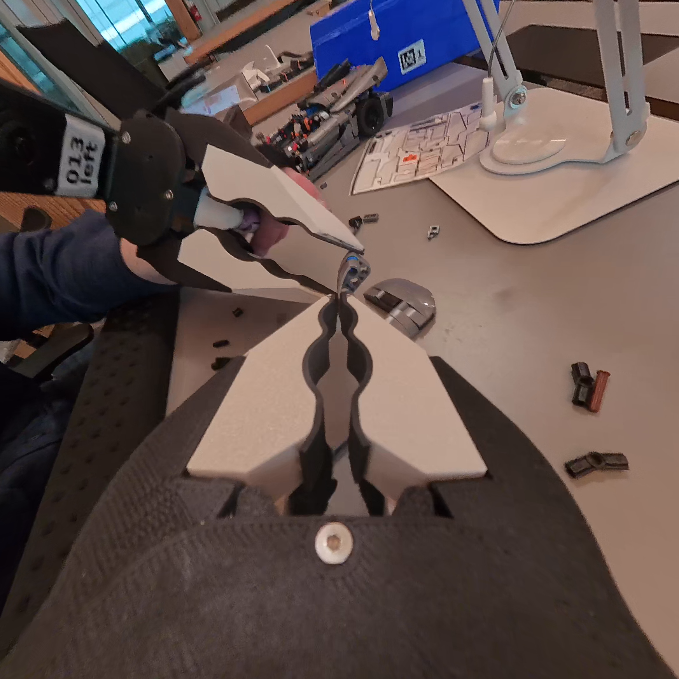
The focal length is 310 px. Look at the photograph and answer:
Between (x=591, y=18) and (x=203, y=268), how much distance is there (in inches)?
24.14

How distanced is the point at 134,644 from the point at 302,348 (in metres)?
0.07

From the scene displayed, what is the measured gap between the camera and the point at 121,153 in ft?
0.59

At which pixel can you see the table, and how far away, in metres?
(530,337), 0.201 metres

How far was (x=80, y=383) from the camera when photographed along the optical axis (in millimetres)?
474

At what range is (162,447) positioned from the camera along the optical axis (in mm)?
69

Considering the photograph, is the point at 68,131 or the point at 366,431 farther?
the point at 68,131

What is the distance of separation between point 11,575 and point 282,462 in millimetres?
363

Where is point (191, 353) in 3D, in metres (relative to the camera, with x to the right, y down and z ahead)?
(-0.150, 0.014, 0.318)

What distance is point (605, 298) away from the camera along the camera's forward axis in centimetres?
19.8

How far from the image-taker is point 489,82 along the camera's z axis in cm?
16.6

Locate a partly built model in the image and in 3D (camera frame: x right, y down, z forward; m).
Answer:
(336, 115), at (-0.004, -0.303, 0.410)

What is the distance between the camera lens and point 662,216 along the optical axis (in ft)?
0.70

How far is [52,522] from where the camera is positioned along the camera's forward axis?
9.22 inches

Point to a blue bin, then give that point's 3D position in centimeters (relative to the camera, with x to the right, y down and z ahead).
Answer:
[401,26], at (9.2, -46.7, 44.7)

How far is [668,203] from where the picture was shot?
0.711ft

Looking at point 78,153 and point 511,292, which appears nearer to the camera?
point 78,153

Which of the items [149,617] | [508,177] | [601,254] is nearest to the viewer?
[149,617]

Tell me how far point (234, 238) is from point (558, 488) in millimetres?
193

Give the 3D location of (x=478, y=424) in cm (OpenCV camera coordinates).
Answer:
(3.3, 2.0, 7.5)

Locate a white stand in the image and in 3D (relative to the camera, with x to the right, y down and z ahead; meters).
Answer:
[570, 179], at (0.194, -0.134, 0.258)
